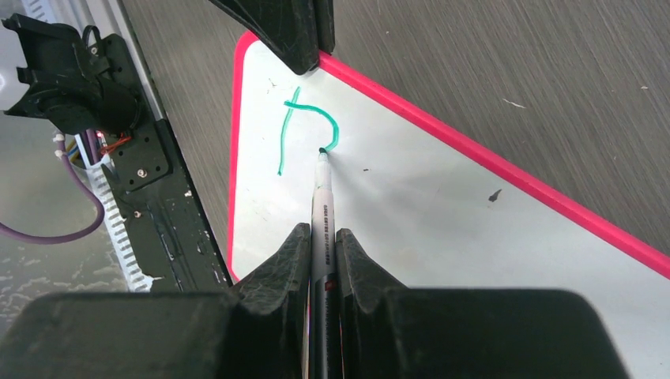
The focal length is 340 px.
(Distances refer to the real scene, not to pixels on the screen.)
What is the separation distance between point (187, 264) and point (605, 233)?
16.28 inches

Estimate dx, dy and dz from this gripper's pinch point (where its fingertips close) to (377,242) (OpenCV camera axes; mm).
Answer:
(30, 10, 52)

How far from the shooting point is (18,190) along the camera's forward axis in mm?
466

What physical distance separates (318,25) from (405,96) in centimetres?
25.8

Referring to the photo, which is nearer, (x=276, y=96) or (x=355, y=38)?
(x=276, y=96)

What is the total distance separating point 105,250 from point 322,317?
0.45 m

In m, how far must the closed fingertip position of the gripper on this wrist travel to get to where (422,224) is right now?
0.05

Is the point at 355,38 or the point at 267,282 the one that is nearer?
the point at 267,282

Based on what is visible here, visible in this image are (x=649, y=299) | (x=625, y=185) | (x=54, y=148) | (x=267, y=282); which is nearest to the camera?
(x=267, y=282)

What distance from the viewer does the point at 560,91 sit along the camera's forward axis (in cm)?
35.6

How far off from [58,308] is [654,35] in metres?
0.50

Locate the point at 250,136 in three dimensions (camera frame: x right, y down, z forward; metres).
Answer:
(-0.050, -0.035, 0.212)

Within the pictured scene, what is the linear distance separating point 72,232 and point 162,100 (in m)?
0.21

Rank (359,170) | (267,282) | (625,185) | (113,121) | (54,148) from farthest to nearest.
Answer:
(54,148) > (113,121) > (625,185) > (359,170) > (267,282)

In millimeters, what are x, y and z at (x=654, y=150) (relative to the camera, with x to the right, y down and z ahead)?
(324, -43, 339)

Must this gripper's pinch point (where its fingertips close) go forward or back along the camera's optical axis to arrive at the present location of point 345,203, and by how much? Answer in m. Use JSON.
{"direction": "forward", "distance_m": 0.047}

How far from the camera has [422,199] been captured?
0.16 meters

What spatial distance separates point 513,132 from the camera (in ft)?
1.19

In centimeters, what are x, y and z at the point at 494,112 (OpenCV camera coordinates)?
(17.6, -8.8, 36.6)

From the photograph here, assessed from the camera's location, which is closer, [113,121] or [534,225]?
[534,225]

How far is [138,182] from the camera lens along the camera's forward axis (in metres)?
0.43

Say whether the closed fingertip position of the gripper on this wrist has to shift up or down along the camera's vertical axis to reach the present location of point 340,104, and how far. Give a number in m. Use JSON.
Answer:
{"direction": "up", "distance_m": 0.059}

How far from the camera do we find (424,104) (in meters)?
0.38

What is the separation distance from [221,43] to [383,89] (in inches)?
13.84

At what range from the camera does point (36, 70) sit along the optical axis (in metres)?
0.29

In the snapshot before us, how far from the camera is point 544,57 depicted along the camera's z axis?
0.36 m

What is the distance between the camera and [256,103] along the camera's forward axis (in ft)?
0.63
